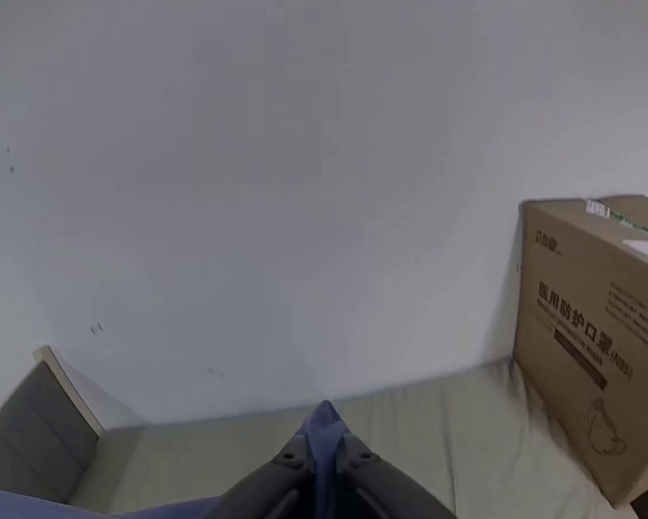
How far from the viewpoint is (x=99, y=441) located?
2.852ft

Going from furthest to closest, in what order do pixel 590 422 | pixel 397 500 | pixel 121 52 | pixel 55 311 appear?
pixel 55 311 → pixel 121 52 → pixel 590 422 → pixel 397 500

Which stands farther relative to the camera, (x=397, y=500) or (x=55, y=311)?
(x=55, y=311)

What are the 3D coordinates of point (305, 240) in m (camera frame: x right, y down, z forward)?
(-0.043, -0.046, 0.785)

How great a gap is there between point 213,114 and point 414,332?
2.508ft

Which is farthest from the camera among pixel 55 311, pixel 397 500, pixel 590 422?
pixel 55 311

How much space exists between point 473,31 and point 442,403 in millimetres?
960

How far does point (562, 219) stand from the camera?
2.027ft

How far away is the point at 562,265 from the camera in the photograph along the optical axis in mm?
636

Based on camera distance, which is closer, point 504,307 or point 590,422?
point 590,422

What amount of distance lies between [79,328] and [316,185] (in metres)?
0.839

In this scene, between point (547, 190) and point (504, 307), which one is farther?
point (504, 307)

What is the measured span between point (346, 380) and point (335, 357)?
0.096 m

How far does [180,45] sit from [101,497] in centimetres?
122.1

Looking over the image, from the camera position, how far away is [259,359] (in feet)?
2.943

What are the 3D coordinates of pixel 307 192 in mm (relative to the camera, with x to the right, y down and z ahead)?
(-37, -154, 744)

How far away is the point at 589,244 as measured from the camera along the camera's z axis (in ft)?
1.754

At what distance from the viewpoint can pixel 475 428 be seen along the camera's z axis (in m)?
0.701

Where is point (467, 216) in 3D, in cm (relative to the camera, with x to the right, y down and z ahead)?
(36.3, -11.7, 78.2)

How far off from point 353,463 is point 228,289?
781 millimetres

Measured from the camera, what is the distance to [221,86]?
64.4 centimetres

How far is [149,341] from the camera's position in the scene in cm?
85.9

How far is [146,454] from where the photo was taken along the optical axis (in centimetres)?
80.1
